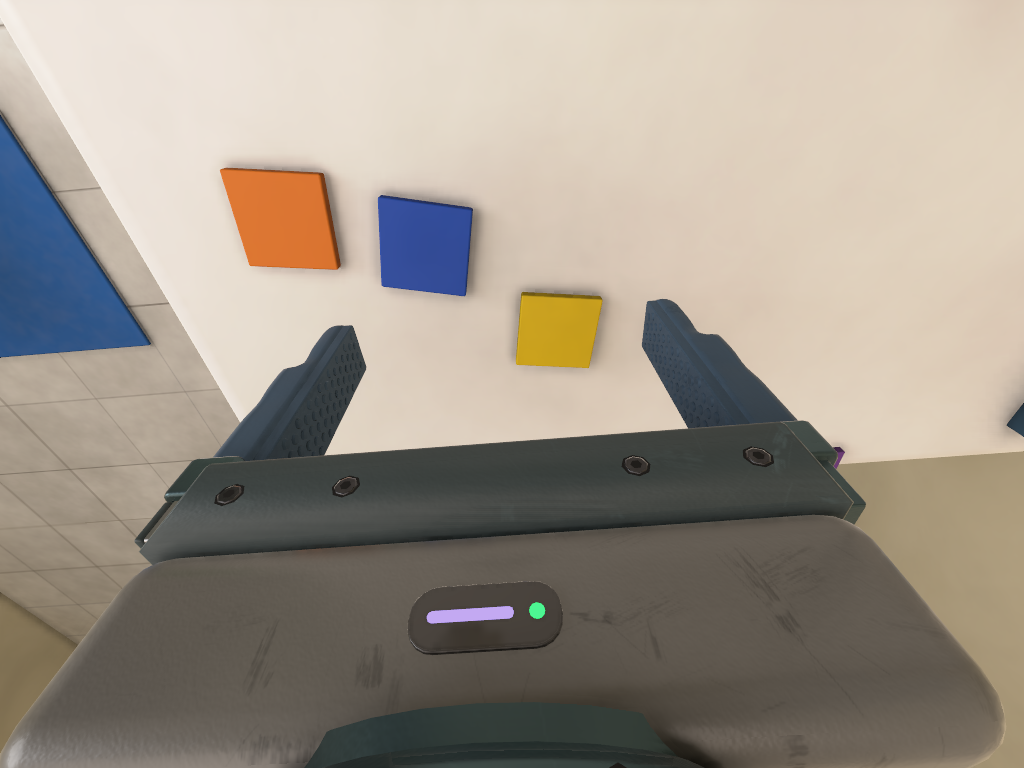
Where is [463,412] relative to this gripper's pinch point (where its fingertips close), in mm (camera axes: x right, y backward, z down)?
(-27, -110, 38)

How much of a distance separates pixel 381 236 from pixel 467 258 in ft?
0.14

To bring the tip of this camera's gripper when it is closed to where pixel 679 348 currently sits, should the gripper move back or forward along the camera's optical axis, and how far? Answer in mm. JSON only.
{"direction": "back", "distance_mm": 35}

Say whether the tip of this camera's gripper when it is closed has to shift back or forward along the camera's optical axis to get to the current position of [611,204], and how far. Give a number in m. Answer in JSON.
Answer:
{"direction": "forward", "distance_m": 0.038}

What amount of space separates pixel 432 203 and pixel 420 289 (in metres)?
0.04

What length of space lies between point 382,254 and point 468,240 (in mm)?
44

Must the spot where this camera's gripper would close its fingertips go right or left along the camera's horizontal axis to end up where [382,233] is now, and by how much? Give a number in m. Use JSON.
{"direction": "left", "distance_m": 0.058}

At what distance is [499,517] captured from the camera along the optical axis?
0.07 meters

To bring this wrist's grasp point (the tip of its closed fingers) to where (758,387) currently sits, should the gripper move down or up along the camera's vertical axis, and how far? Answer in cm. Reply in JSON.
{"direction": "down", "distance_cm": 2.0}

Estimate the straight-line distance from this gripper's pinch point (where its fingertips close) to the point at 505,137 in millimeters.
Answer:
93

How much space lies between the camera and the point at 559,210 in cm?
20.2

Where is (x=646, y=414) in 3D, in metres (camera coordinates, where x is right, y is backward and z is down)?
(0.090, -0.277, 0.020)

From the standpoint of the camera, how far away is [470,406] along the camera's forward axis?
270 mm

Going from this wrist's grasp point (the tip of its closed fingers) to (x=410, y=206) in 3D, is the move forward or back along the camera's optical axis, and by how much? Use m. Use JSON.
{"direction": "forward", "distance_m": 0.031}

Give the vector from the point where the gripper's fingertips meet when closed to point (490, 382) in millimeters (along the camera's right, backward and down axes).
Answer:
(-9, -97, 18)

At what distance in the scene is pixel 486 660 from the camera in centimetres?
4.8

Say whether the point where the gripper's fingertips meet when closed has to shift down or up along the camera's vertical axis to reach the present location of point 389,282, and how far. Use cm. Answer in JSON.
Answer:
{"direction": "up", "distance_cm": 3.4}

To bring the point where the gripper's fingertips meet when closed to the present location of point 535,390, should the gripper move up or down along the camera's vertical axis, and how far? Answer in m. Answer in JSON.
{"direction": "down", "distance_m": 0.023}

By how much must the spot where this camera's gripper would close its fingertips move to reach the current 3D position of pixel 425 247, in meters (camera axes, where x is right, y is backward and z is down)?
(-0.038, -0.042, -0.048)

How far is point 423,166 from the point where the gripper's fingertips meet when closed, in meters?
0.09
